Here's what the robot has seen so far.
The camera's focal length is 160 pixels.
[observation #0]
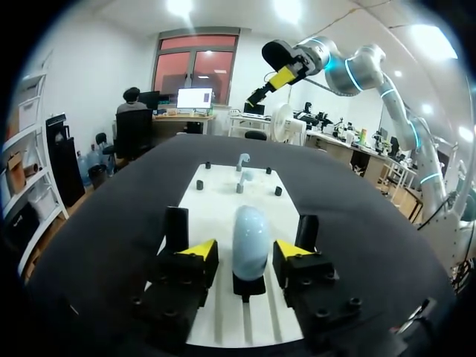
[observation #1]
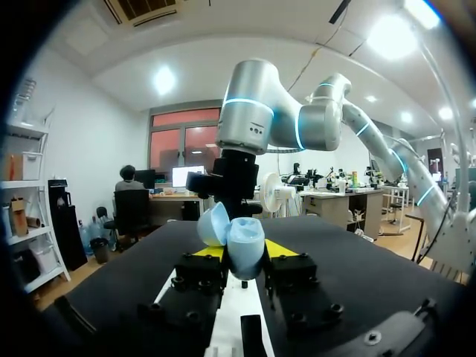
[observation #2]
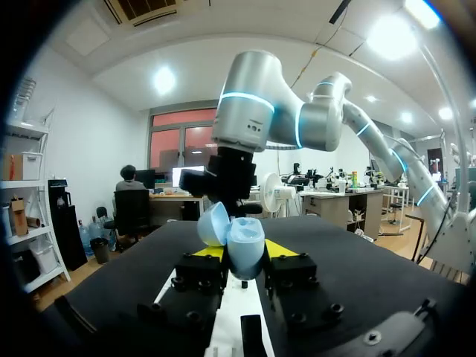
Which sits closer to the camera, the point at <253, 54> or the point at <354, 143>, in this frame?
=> The point at <253, 54>
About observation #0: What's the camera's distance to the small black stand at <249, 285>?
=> 8.2 centimetres
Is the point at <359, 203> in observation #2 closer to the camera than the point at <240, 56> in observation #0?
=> Yes
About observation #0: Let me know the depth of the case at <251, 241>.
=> 8.6 centimetres
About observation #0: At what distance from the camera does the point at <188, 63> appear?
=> 215.9 centimetres
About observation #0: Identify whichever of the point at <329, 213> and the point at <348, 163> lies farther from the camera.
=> The point at <348, 163>
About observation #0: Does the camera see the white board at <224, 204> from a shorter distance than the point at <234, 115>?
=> Yes
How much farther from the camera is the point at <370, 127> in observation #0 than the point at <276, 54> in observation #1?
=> 85.1 centimetres
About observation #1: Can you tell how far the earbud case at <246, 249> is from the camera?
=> 9.6 centimetres
